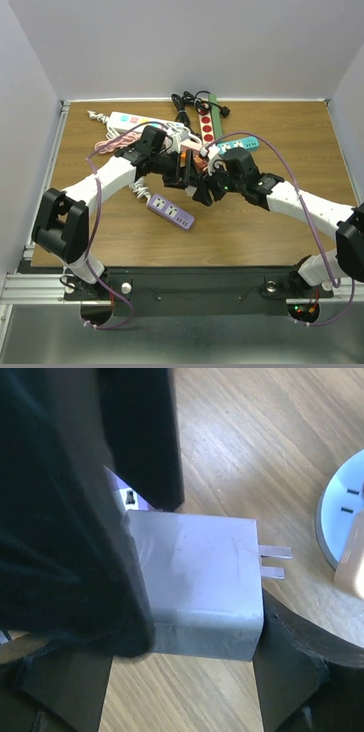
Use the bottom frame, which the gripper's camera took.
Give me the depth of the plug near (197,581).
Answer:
114 millimeters
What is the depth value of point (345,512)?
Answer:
213 millimeters
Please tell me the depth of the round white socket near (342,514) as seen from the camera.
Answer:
213 millimeters
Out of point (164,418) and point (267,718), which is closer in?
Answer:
point (267,718)
